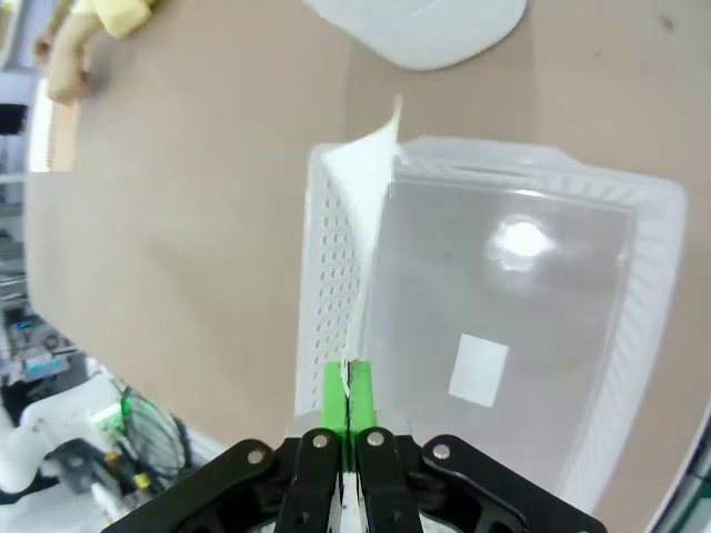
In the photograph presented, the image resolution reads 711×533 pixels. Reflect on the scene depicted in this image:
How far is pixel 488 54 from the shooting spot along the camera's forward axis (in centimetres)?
24.5

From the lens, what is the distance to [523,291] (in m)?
0.258

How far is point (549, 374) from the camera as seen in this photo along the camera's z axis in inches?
10.08

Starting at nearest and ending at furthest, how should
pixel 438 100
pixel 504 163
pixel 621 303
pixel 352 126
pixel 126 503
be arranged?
pixel 504 163, pixel 621 303, pixel 438 100, pixel 352 126, pixel 126 503

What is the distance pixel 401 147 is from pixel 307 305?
0.115 meters

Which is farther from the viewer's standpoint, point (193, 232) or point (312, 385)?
point (193, 232)

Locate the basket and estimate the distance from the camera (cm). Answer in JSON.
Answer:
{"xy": [324, 289], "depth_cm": 26.8}

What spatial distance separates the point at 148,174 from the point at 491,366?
43.0 cm

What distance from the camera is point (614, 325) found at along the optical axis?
22.9 centimetres

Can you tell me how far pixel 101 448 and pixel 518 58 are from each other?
107.4 centimetres

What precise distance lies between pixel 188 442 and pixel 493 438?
66.1 centimetres

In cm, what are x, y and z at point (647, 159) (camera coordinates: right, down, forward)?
(18.9, -7.6, 20.6)

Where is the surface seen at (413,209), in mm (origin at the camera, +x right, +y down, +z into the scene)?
(42, -48, 287)

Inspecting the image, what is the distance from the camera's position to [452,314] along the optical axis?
0.934 feet

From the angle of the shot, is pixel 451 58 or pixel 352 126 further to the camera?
pixel 352 126

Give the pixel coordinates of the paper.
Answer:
(361, 194)

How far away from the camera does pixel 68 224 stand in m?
0.580

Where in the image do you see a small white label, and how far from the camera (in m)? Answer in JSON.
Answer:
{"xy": [480, 370], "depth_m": 0.280}

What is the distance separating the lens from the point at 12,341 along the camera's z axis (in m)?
2.159

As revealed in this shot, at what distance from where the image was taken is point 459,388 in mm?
289
